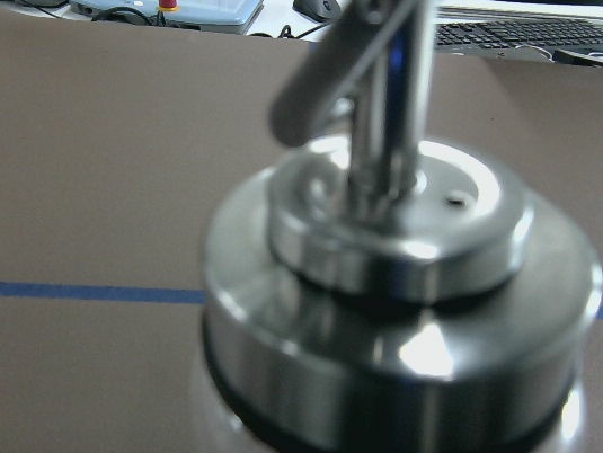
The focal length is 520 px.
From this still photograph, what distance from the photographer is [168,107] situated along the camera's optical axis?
1.508ft

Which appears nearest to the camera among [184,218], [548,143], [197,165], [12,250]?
[12,250]

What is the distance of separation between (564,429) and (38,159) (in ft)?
1.235

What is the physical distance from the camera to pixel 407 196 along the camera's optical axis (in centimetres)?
14.9

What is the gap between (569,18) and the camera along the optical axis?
1069mm

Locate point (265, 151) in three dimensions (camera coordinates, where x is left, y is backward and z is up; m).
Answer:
(0.029, -0.422, 0.061)

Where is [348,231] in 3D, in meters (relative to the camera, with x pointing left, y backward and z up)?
(-0.012, -0.136, -0.001)

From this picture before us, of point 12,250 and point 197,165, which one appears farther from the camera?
point 197,165

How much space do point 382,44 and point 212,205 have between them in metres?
0.255

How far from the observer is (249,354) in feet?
0.451

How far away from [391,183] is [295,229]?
30 millimetres

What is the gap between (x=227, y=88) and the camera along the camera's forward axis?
49.9 cm

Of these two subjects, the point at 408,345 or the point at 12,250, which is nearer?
the point at 408,345

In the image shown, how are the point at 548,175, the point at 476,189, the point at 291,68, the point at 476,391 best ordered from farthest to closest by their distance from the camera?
the point at 291,68
the point at 548,175
the point at 476,189
the point at 476,391

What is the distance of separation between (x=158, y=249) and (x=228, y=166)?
0.337ft

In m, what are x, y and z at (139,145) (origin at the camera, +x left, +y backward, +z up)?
(0.127, -0.409, 0.063)

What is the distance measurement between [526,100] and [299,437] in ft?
1.673

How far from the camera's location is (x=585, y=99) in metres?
0.565

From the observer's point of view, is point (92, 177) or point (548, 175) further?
point (548, 175)

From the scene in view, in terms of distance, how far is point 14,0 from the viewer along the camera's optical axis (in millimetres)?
852

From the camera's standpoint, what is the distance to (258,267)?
14.9cm

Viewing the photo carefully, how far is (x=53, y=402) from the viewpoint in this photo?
0.800 ft

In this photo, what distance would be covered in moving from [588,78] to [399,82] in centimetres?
59.5
